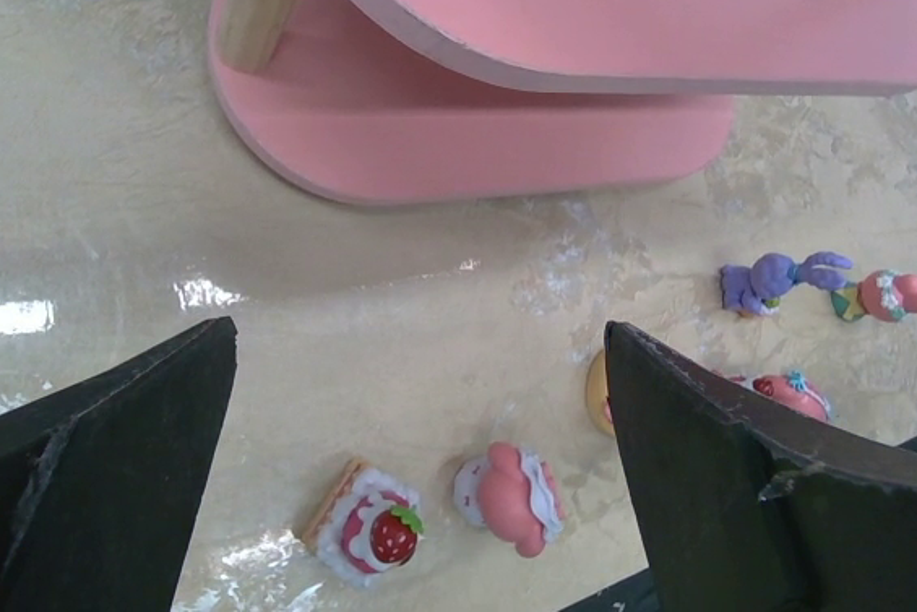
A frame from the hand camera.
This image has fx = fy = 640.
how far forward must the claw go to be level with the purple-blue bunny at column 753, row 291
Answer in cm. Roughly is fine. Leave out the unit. 20
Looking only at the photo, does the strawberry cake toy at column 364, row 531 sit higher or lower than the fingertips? Lower.
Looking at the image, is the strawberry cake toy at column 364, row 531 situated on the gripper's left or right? left
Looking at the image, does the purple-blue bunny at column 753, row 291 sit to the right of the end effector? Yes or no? Yes.
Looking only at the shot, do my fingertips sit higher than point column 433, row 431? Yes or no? Yes.
